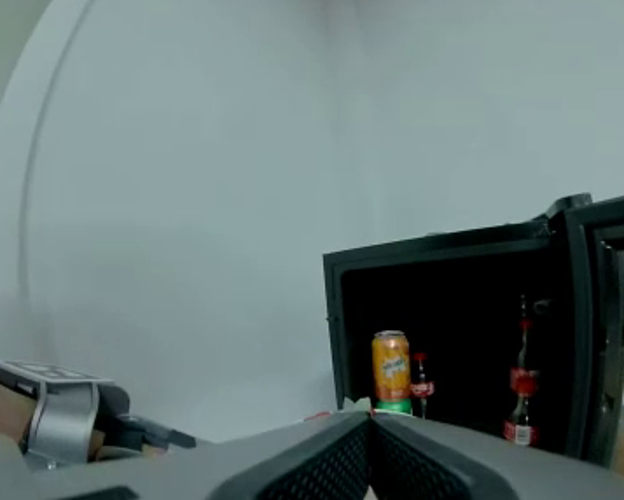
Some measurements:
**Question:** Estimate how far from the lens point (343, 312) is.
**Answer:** 0.412m

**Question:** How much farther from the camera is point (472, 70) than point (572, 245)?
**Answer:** 0.527m

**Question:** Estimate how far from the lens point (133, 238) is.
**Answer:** 0.544m

